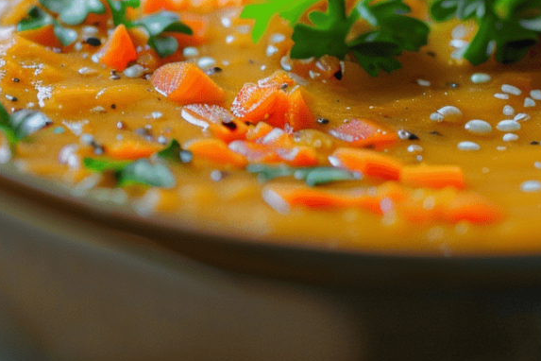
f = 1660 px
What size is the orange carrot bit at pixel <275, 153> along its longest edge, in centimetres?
1.1 centimetres
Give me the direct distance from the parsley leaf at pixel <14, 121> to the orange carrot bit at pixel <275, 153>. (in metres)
0.035 metres
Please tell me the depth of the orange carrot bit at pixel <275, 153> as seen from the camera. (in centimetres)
21.7 centimetres
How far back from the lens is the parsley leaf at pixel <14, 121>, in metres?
0.222 metres
